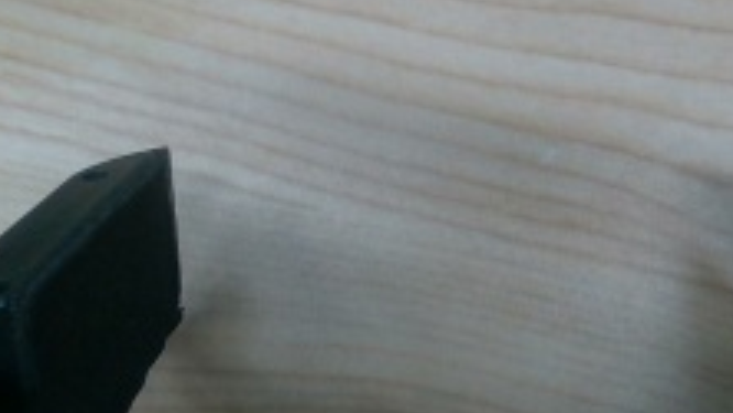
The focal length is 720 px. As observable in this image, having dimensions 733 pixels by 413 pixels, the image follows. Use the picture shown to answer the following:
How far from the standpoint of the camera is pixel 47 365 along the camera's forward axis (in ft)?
0.214

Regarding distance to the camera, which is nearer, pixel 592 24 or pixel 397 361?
pixel 397 361

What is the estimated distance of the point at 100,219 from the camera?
7.4 centimetres

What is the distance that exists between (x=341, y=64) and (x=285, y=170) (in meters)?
0.022

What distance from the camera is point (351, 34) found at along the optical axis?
4.95 inches

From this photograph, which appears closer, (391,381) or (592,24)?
(391,381)

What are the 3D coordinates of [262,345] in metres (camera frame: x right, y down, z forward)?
(-0.015, 0.019, 0.103)

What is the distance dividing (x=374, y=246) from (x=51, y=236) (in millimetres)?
50

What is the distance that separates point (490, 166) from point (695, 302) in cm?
3.6

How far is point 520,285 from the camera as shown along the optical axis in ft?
0.343

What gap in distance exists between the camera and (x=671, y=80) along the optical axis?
11.7 centimetres

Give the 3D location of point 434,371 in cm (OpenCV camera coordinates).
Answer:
(0.9, 2.3, 10.0)

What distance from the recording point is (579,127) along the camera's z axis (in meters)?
0.115

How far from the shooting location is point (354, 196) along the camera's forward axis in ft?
0.369

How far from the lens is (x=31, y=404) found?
64 millimetres

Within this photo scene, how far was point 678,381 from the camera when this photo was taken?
3.83 inches

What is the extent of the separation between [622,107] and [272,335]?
2.61 inches

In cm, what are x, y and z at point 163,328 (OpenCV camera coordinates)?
(-2.8, 1.7, 10.1)

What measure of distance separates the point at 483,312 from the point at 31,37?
9.4cm

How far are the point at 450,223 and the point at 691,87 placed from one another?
0.048 m
